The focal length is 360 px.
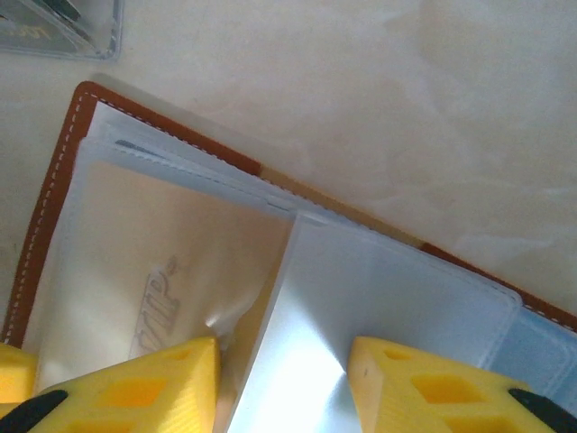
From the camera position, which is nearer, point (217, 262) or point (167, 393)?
point (167, 393)

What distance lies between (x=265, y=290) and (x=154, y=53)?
2.77 inches

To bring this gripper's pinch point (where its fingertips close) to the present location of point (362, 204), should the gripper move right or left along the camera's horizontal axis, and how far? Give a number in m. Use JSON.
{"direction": "right", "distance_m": 0.018}

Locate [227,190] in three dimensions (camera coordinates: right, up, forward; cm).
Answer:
(-1.5, 0.7, 8.6)

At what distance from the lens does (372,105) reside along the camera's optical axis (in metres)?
0.087

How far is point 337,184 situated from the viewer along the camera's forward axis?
0.301 ft

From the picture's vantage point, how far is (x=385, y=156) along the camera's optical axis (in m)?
0.088

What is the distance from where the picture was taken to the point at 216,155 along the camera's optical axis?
0.094 m

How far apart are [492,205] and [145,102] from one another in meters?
0.095

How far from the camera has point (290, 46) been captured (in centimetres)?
8.9

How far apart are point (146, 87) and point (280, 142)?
4.1 cm

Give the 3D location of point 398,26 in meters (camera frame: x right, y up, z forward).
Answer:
(0.026, 0.046, 0.084)

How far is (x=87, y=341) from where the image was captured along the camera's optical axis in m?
0.098

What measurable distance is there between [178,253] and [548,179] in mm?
91

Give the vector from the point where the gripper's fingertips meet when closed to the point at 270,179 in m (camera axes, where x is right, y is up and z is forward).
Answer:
(-0.005, 0.046, 0.001)

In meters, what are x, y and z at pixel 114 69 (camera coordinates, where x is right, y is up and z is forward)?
(-0.049, 0.042, 0.099)

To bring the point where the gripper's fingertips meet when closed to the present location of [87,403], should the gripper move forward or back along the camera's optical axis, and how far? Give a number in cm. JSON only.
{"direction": "back", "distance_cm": 3.4}

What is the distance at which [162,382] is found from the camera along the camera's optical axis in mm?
68

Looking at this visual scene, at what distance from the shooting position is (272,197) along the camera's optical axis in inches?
3.33

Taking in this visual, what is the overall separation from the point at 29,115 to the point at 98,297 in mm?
60

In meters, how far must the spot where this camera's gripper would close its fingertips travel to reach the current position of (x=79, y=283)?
0.061

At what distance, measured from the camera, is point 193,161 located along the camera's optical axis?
0.302 ft

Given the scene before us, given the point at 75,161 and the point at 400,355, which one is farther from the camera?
the point at 75,161

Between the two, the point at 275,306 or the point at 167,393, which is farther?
the point at 275,306
